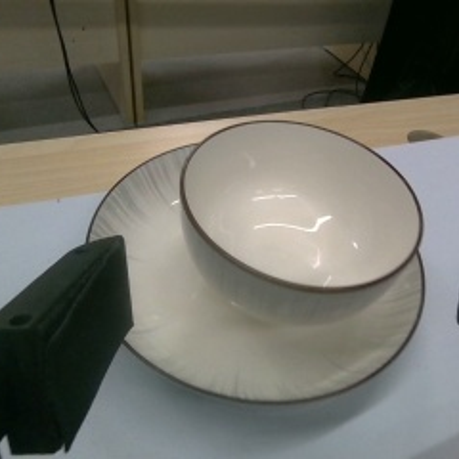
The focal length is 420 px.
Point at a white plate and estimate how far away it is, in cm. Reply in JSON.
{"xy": [232, 352], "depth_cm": 20.6}
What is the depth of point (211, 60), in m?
1.936
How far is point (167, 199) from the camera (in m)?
0.261
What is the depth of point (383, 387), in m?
0.207
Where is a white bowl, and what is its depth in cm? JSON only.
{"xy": [299, 213], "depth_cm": 23.9}
